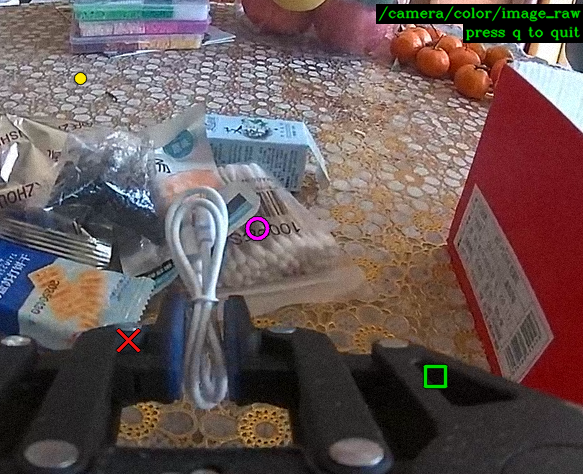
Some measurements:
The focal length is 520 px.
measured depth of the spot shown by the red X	3.7 inches
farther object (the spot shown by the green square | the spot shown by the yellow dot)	The spot shown by the yellow dot
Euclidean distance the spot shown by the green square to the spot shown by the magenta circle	6.3 inches
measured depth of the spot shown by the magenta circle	9.4 inches
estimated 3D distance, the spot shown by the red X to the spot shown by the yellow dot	14.4 inches
